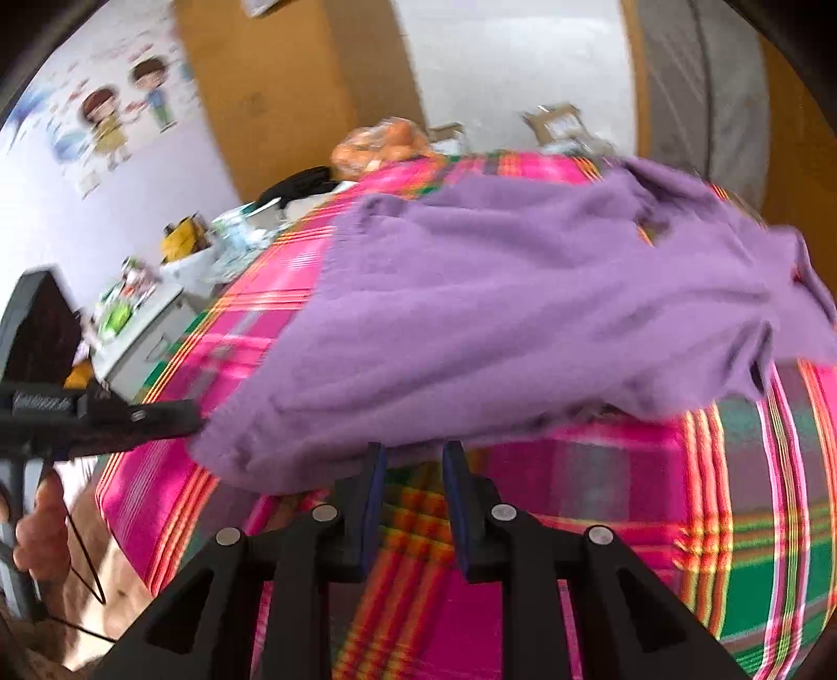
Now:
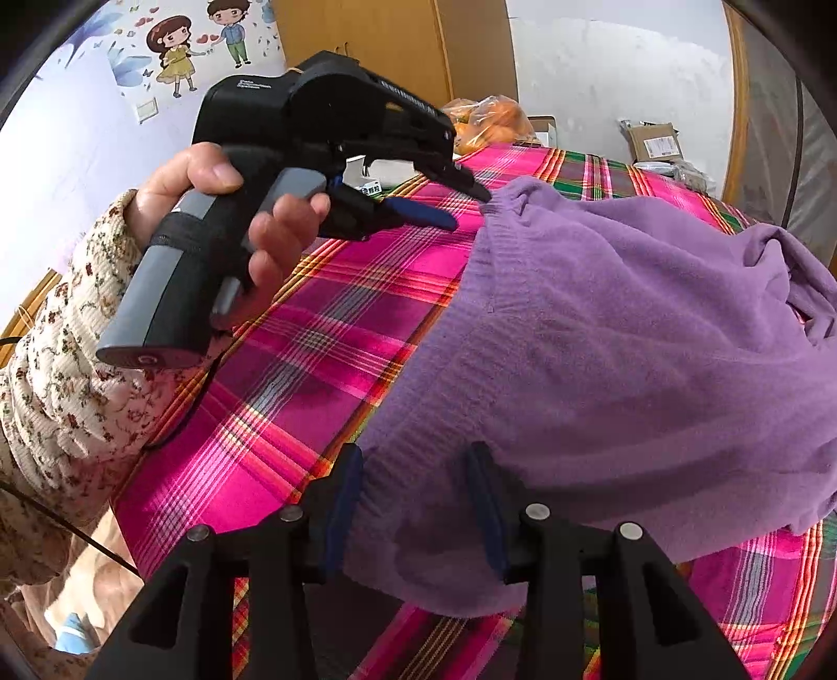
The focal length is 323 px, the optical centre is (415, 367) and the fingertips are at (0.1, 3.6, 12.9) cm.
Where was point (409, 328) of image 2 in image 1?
[275, 329]
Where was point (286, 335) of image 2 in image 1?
[204, 353]
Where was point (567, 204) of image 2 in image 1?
[410, 205]
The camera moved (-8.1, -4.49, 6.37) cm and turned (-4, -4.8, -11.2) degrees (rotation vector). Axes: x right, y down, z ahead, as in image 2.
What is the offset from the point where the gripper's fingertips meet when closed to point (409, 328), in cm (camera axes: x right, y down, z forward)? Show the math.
In image 1: (275, 329)
Lens distortion: too large to triangulate
Estimated depth ≈ 18.7 cm
Right of the camera = (x − centre x) × depth ÷ focal length = (409 − 415) × 18.7 ÷ 323 = -0.3 cm
Down from the camera = (y − centre y) × depth ÷ focal length = (328 − 367) × 18.7 ÷ 323 = -2.3 cm
From the fingertips = (right, down, depth) − fingertips = (-0.3, -2.3, 18.7) − (0.1, 3.6, 12.9) = (-0.4, -5.9, 5.8) cm
Would closing now pinch that exact spot? no
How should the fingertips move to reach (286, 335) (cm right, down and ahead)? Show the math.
In image 1: (204, 353)
Lens distortion: too large to triangulate
Estimated depth ≈ 20.3 cm
Right of the camera ≈ -8.6 cm
Down from the camera ≈ -2.2 cm
From the fingertips = (right, down, depth) − fingertips = (-8.6, -2.2, 20.3) − (0.1, 3.6, 12.9) = (-8.7, -5.8, 7.4) cm
Would closing now pinch that exact spot? no
